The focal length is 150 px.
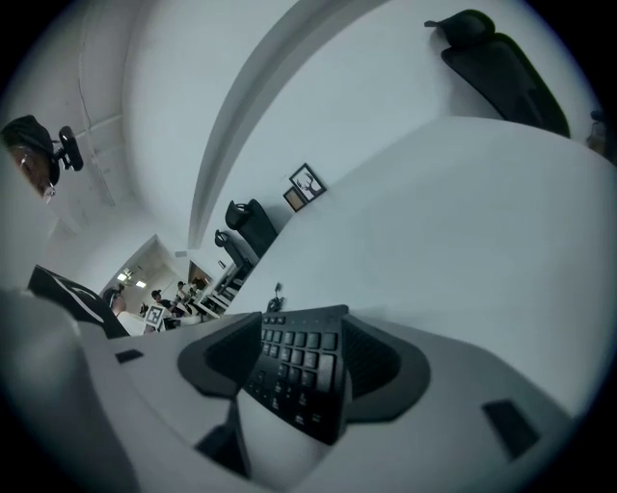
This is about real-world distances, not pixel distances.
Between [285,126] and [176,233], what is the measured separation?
227.8 centimetres

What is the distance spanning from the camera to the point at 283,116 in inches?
24.25

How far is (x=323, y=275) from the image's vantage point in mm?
253

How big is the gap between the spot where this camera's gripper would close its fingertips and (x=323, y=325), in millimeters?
42

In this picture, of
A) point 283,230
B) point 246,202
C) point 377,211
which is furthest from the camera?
point 246,202

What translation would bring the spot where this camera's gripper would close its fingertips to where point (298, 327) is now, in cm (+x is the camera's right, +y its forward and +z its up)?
(-0.2, 4.6, -4.0)

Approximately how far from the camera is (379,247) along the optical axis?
199mm

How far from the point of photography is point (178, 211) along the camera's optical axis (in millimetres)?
1361

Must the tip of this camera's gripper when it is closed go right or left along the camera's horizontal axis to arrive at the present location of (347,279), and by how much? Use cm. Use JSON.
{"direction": "right", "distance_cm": 6.6}

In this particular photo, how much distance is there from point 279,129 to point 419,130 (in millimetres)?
688

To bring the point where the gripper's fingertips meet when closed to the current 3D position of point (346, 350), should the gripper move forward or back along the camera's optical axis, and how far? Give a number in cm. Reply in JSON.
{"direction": "back", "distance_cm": 2.5}

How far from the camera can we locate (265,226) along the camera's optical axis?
3.220 feet

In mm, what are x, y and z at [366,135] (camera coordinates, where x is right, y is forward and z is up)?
(278, 550, 509)

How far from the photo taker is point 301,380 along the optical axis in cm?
10.1

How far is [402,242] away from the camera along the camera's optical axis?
0.569 feet

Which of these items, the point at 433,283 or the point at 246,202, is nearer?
the point at 433,283

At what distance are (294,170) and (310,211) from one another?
1.052 feet

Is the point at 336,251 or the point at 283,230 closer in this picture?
the point at 336,251

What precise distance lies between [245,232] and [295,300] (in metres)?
1.08

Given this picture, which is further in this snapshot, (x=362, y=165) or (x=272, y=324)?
(x=362, y=165)

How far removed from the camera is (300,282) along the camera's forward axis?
29.4cm

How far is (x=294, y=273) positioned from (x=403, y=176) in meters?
0.34

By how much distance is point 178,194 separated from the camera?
1153 mm

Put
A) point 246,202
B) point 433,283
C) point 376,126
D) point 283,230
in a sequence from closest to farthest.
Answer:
point 433,283 < point 376,126 < point 283,230 < point 246,202

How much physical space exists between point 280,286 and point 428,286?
0.30 metres

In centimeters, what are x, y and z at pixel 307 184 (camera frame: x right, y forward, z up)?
(0.3, 84.2, 37.0)

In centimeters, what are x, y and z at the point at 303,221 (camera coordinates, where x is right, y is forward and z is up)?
(-1.5, 65.3, 10.7)
